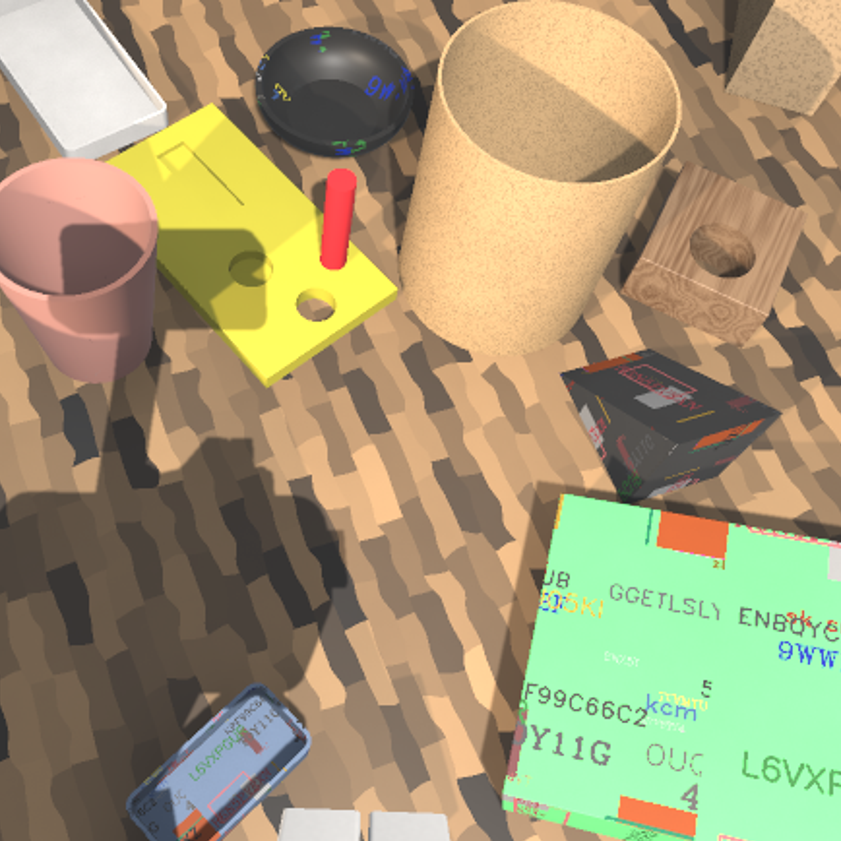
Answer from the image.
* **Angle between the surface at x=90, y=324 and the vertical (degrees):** 7°
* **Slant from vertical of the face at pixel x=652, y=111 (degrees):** 0°
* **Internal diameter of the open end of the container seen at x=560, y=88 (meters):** 0.106 meters
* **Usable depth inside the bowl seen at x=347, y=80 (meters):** 0.023 meters
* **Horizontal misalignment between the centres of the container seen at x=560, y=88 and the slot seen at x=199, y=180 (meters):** 0.175 meters
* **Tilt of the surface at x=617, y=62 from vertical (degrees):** 0°
